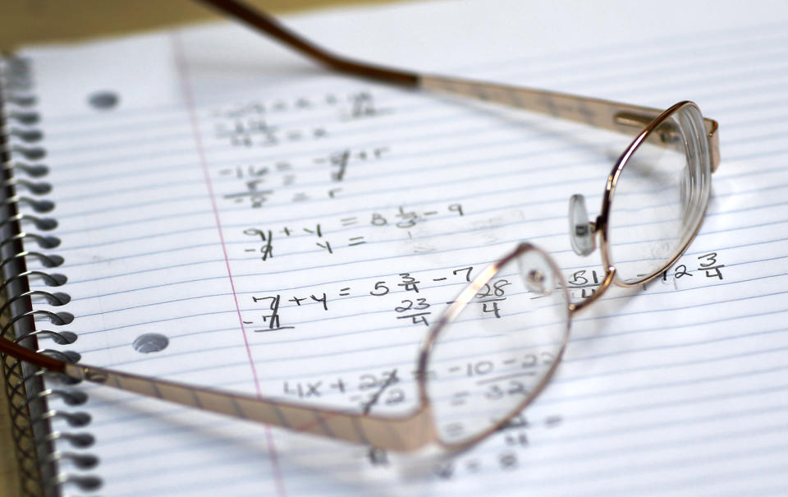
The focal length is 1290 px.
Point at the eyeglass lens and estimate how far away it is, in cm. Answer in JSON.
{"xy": [497, 349], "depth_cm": 27.9}
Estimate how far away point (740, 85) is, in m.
0.350
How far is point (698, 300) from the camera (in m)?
0.291
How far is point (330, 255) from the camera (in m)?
0.311
